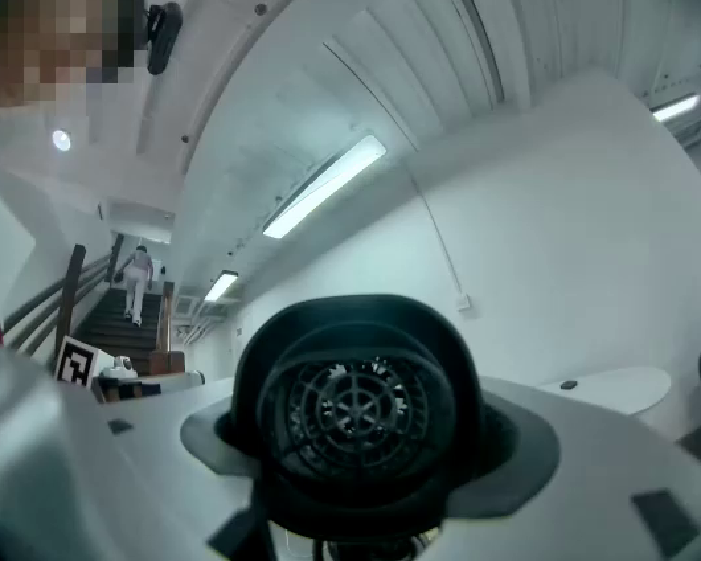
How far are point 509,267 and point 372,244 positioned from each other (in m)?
1.058

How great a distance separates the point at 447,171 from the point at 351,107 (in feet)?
2.758

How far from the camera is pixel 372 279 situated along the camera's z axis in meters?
1.628

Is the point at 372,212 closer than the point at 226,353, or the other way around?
the point at 372,212

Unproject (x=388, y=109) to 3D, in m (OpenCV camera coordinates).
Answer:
(0.257, -1.204, 1.112)

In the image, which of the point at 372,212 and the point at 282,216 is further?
the point at 372,212

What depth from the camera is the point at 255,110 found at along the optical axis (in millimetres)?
845

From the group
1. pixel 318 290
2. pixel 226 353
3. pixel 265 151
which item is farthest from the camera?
pixel 226 353

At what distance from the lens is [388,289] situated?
1.514 m

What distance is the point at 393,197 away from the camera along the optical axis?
1599mm

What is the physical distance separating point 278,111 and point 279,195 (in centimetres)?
79.4

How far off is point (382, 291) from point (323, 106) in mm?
1398

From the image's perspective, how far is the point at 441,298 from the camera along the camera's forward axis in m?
1.232

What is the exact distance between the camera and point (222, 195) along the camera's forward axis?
1539 mm

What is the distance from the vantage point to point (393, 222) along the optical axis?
1565 millimetres

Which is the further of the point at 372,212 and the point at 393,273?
the point at 372,212

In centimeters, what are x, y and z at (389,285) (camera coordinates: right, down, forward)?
(30.0, 3.6, 150.9)

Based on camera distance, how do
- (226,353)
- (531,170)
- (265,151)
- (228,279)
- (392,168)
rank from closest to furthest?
1. (531,170)
2. (265,151)
3. (392,168)
4. (228,279)
5. (226,353)

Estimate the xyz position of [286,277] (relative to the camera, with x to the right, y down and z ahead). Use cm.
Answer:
(-82.7, -4.0, 250.3)

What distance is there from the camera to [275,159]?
4.463ft

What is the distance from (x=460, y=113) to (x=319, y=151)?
1.179m

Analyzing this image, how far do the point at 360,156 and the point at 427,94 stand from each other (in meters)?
0.726

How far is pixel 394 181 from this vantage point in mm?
1608
